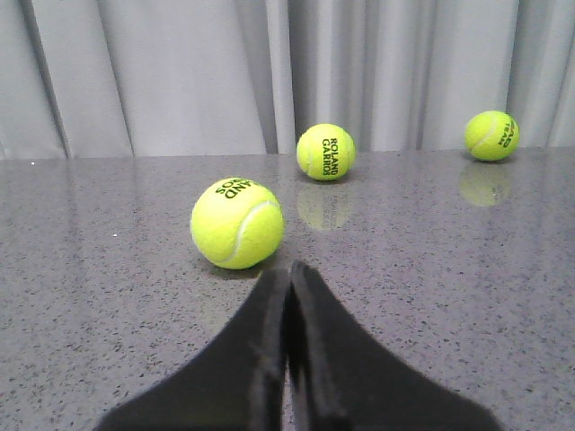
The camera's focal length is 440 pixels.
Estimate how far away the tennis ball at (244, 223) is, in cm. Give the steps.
Physical span ≈ 6.8 cm
Edge pixels: (190, 223), (283, 223)
Span in the image = 283 − 190 = 93 px
Depth = focal length × physical span ÷ span in the image = 440 × 6.8 ÷ 93 = 32.2 cm
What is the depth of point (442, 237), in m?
0.377
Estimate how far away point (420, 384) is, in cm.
6.6
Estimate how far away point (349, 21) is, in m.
0.612
